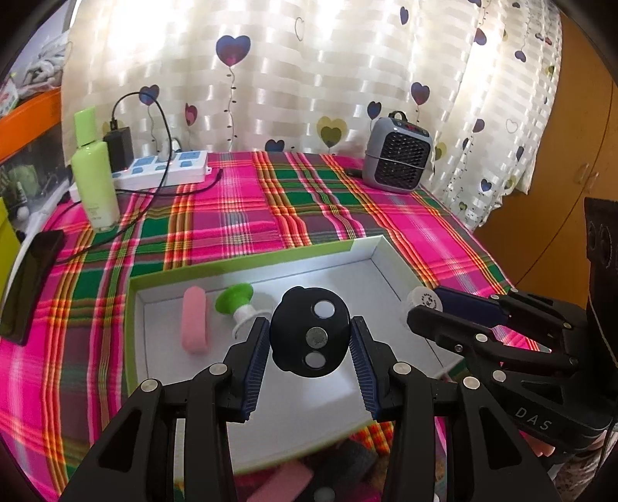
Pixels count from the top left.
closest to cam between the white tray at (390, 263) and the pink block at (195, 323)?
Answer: The pink block.
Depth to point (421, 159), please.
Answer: 0.354 metres.
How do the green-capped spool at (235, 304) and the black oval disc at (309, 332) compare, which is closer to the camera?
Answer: The black oval disc.
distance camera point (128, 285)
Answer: 0.141 metres.
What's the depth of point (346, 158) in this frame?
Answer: 0.482 metres.
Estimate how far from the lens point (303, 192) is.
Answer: 0.343 metres.
